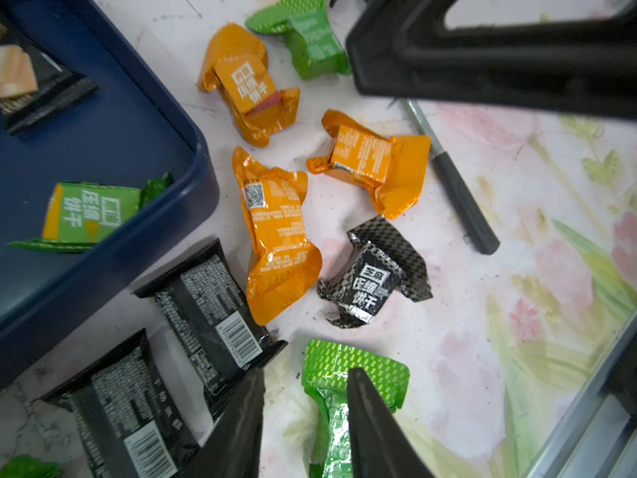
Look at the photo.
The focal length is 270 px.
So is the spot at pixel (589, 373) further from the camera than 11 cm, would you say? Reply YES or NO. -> YES
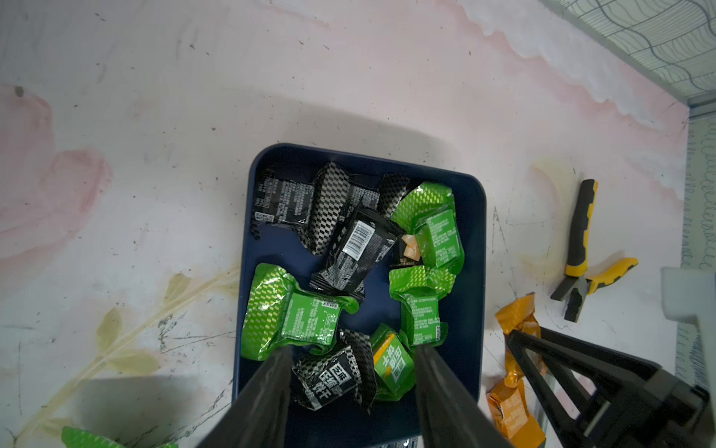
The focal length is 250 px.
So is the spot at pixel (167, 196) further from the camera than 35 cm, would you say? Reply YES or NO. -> NO
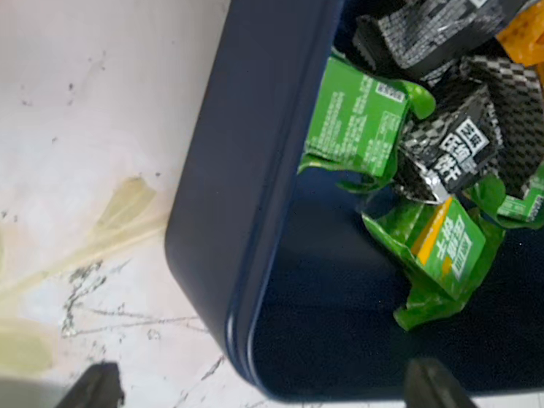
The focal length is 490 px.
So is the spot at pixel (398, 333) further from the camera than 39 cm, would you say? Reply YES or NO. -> NO
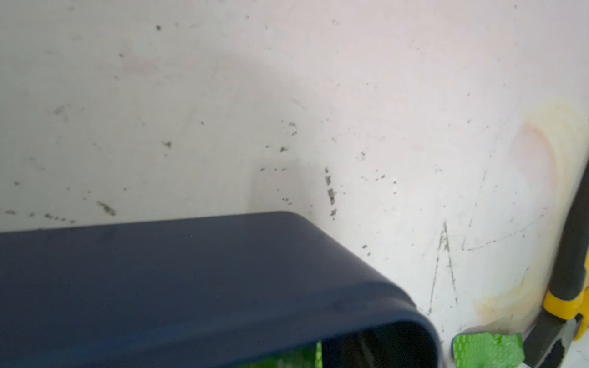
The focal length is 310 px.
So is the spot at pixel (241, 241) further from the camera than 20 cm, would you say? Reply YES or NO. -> NO
